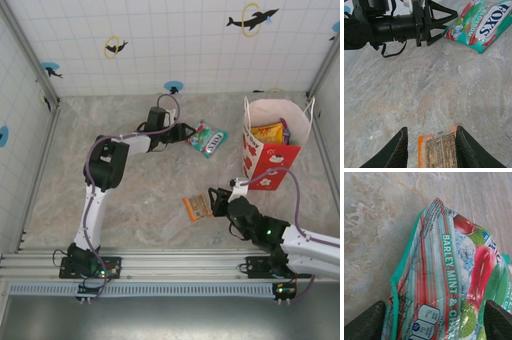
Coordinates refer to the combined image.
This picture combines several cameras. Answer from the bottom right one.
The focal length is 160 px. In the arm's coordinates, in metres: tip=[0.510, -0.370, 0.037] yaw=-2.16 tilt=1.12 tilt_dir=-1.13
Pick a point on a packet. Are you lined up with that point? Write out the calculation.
Packet: at (454, 260)
Spot straight below the gripper: (434, 309)
Offset right in the picture ~ 0.005 m
Offset up in the picture ~ 0.029 m
Picture right, in the arm's axes = (cos(yaw), sin(yaw)) = (cos(-2.16), sin(-2.16)) = (-0.556, -0.831)
Picture up, in the arm's axes = (-sin(yaw), cos(yaw)) = (0.831, -0.556)
Move = offset right * picture right + offset up * picture up = 0.005 * (-0.556, -0.831) + 0.029 * (0.831, -0.556) = (0.021, -0.020) m
Goal = tip + move = (0.510, -0.370) + (0.021, -0.020) = (0.531, -0.390) m
Distance to move = sqrt(0.021**2 + (-0.020)**2) = 0.029 m
Lined up (within 0.02 m)? 0.029 >= 0.02, so no
